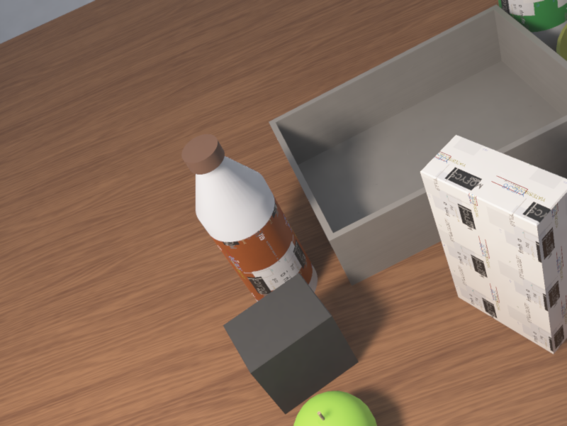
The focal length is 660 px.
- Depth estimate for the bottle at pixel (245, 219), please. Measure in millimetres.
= 520
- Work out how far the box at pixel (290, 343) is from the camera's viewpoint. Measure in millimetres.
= 499
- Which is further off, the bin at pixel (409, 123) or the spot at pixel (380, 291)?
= bin at pixel (409, 123)
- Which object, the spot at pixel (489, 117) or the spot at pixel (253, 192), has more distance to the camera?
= spot at pixel (489, 117)
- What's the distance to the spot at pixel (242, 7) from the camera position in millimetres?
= 1002
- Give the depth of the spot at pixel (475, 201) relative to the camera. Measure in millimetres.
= 421
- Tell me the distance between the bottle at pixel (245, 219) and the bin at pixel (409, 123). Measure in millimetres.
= 271
